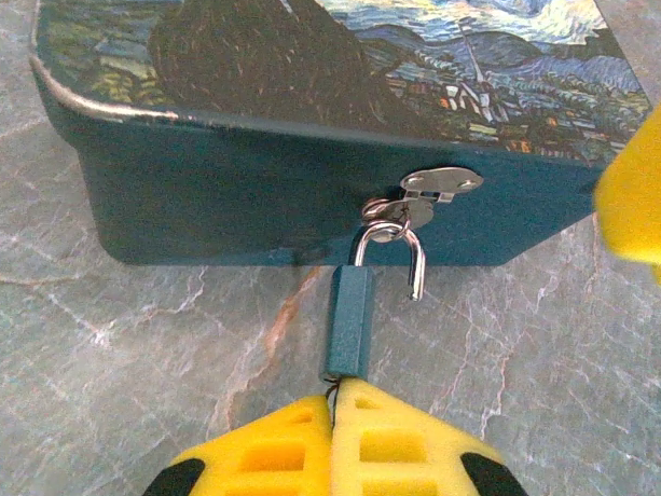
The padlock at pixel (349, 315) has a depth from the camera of 9.2 centimeters.
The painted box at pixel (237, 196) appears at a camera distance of 10.3 centimeters.
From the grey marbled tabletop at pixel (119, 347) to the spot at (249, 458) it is 7.2 centimeters.
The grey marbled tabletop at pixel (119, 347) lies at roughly 12.4 centimeters from the camera.
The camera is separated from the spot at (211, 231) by 12.0 centimeters.
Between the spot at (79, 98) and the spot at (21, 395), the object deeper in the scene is the spot at (21, 395).
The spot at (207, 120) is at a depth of 7.9 centimeters.
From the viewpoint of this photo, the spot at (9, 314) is 11.7 centimeters away.
